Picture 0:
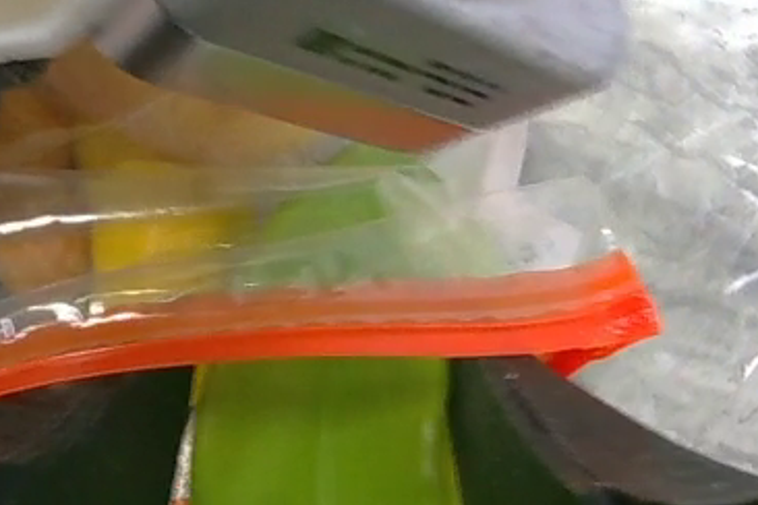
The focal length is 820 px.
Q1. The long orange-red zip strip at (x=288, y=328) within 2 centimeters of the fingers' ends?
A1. no

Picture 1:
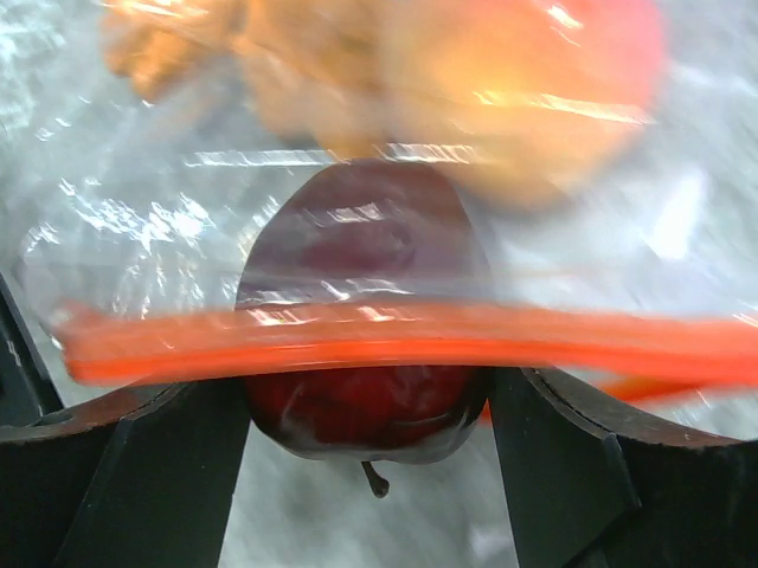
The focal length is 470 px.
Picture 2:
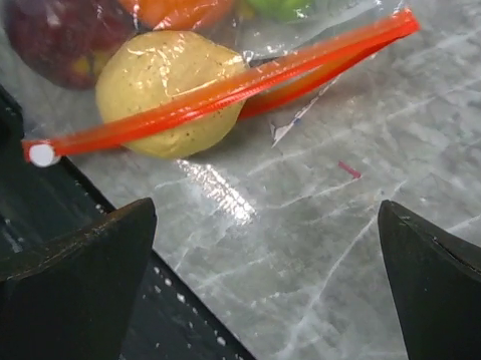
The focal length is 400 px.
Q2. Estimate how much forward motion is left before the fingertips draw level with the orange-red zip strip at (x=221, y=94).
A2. 7.6 centimeters

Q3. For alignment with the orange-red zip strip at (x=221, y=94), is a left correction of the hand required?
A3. yes

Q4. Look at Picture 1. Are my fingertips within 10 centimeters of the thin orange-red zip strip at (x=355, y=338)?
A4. yes

